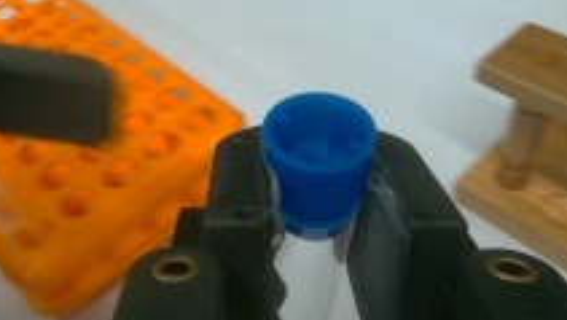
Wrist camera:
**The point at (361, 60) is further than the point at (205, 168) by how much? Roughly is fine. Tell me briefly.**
Approximately 10cm.

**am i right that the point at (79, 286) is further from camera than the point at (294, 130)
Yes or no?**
Yes

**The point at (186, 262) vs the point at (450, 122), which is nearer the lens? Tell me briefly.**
Pretty sure it's the point at (186, 262).

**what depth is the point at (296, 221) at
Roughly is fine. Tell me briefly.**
8cm.

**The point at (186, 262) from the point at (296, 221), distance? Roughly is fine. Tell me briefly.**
The distance is about 2cm.

